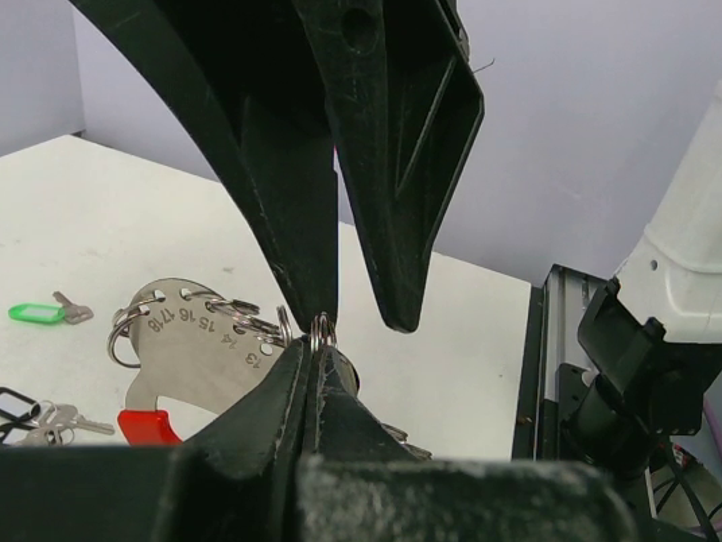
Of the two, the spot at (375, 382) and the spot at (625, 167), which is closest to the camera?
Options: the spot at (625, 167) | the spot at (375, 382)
the spot at (375, 382)

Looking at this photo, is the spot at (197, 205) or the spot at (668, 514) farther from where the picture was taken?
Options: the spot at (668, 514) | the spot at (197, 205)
the spot at (197, 205)

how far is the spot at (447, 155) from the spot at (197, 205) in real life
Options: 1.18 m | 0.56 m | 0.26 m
0.56 m

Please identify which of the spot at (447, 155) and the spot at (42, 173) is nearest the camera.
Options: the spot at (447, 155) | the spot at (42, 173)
the spot at (447, 155)

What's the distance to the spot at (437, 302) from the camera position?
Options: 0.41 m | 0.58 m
0.58 m

